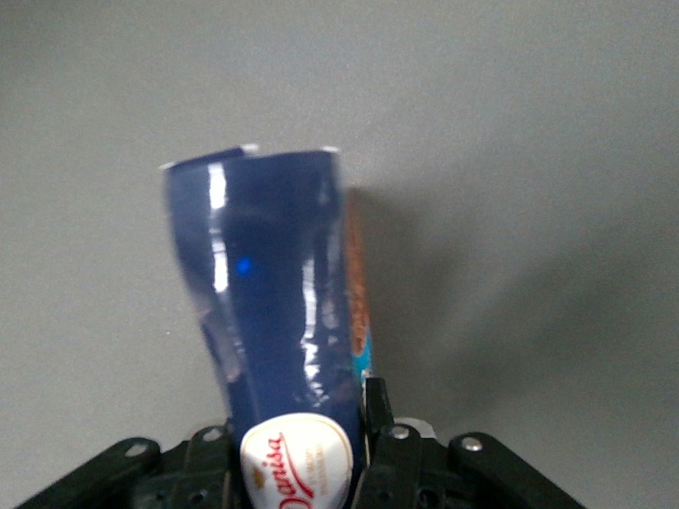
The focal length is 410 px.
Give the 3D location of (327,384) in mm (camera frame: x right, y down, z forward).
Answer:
(-4, 35, 117)

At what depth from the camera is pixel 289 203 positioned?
118mm

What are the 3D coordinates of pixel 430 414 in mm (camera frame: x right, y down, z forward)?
(55, 97, 259)

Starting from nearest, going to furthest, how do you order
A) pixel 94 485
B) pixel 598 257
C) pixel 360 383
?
pixel 94 485, pixel 360 383, pixel 598 257

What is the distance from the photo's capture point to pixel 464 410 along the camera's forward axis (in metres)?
0.257

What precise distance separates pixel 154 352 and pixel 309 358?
19.8 centimetres

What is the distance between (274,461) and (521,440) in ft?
0.671

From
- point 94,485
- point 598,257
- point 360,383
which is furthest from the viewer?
point 598,257

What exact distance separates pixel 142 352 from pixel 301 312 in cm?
20.5

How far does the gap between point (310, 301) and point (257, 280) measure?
0.016 meters

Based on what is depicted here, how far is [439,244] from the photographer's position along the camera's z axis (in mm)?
248

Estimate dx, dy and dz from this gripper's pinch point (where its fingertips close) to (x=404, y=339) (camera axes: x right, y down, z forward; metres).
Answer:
(0.051, -0.003, 0.093)

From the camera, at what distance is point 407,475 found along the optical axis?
0.093m

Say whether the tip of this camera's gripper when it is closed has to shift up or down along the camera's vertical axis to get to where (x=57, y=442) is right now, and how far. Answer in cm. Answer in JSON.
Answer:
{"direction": "down", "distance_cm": 7.7}

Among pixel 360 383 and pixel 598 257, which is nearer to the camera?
pixel 360 383

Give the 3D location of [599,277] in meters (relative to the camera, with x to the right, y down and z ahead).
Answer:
(0.152, 0.010, 0.242)

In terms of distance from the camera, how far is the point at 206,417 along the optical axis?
0.275 metres

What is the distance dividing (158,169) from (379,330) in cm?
17.1

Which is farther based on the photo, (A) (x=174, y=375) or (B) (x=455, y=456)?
(A) (x=174, y=375)

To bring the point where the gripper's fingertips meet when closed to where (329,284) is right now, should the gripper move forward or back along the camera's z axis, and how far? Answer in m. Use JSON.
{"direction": "back", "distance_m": 0.043}

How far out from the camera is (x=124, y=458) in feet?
0.341

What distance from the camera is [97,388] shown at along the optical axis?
0.281m

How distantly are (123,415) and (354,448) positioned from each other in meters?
0.230

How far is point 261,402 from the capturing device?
0.113 metres

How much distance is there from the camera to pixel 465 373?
0.836 feet

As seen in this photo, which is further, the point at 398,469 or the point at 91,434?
the point at 91,434

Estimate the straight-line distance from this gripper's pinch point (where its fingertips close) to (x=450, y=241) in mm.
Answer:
130
